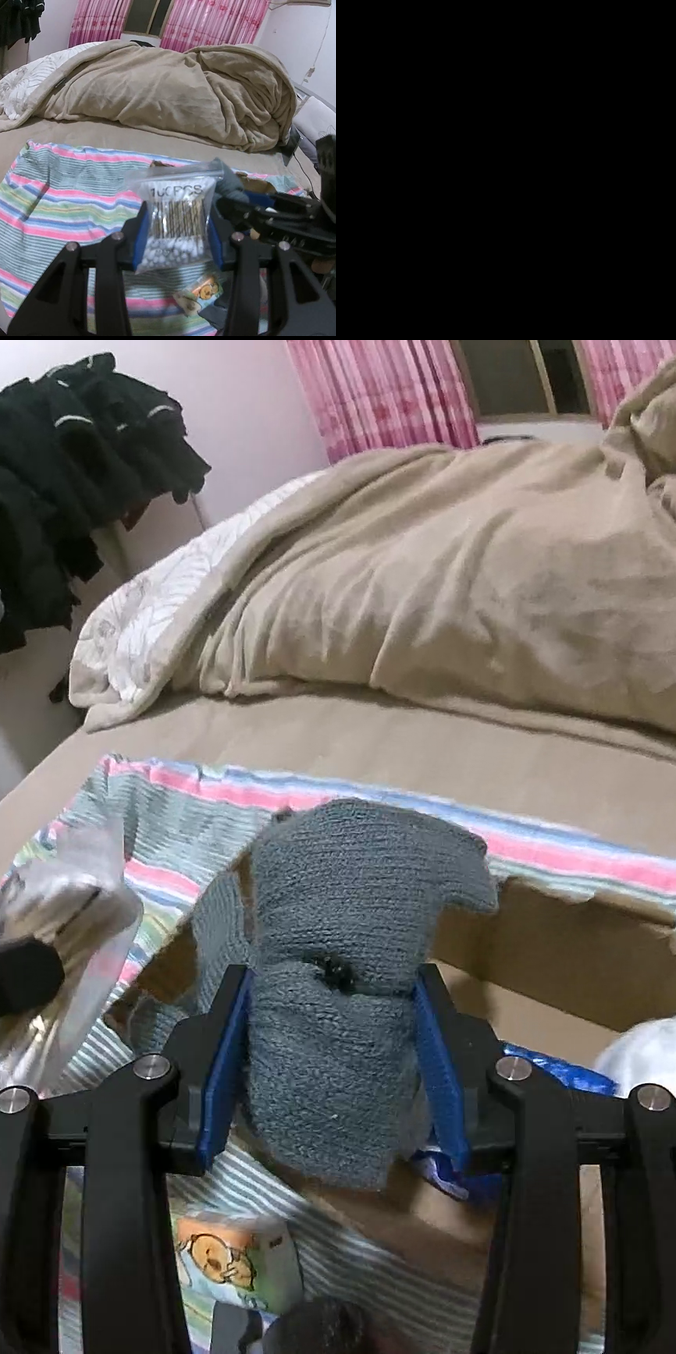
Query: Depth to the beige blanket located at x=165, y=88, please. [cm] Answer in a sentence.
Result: It's 40.9 centimeters away.
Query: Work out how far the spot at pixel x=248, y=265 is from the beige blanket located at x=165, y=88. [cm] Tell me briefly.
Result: Somewhere around 44.7 centimeters.
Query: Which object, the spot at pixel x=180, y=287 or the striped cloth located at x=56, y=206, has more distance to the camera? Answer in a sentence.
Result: I'd go with the striped cloth located at x=56, y=206.
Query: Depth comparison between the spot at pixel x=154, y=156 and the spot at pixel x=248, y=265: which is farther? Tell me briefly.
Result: Farther: the spot at pixel x=154, y=156
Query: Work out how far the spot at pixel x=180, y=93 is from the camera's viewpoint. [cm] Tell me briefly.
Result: Roughly 41.9 centimeters.
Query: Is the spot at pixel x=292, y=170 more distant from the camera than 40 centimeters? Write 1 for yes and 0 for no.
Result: 1
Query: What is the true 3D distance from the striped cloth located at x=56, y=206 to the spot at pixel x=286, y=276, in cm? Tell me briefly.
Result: About 29.1 centimeters, straight-line.
